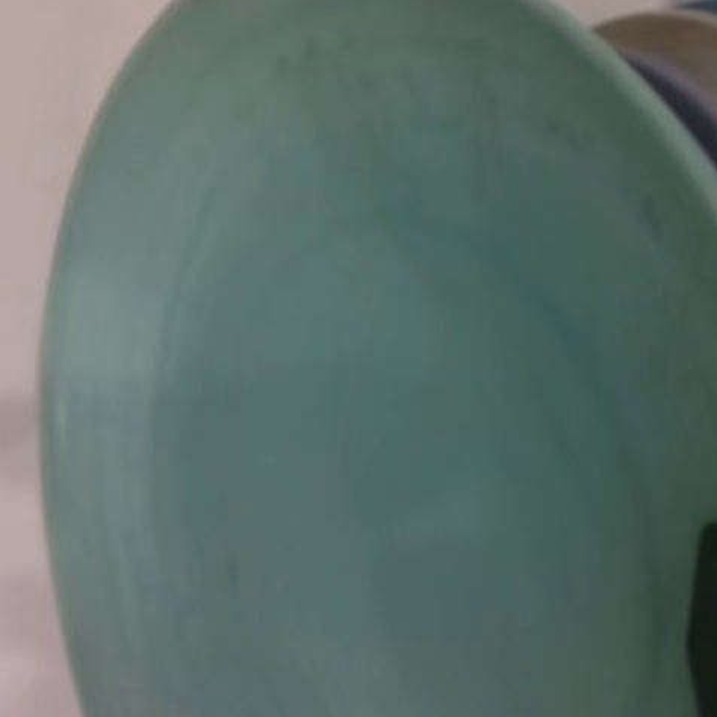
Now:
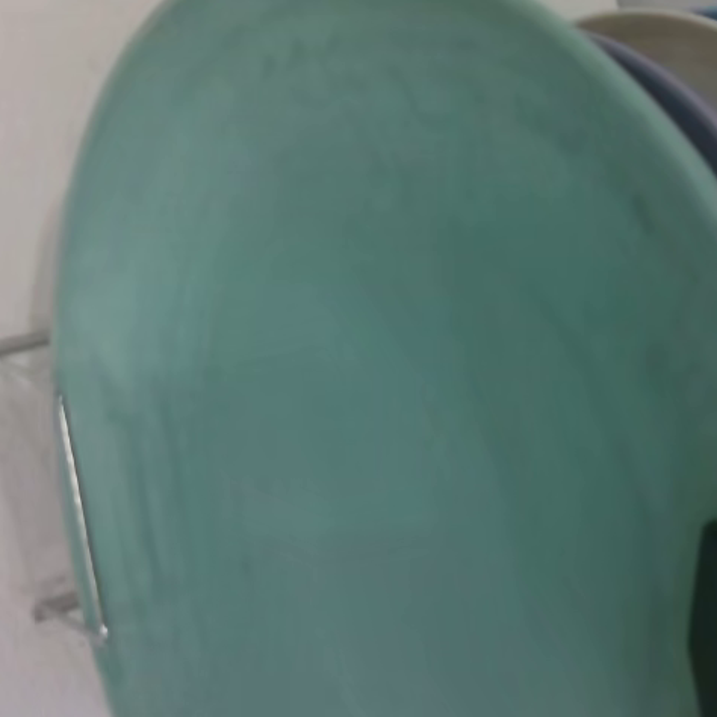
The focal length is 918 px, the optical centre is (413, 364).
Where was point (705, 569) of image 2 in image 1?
on the gripper
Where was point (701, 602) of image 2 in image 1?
on the gripper
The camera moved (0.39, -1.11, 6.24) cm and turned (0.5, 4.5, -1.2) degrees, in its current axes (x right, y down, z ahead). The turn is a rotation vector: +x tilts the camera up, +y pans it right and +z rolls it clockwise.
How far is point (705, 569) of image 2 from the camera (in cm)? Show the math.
Same point in image 1: it moves with the camera, so can't triangulate
Depth by eye ≈ 11.7 cm
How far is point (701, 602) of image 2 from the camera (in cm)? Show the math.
Same point in image 1: it moves with the camera, so can't triangulate
Depth by eye ≈ 11.8 cm
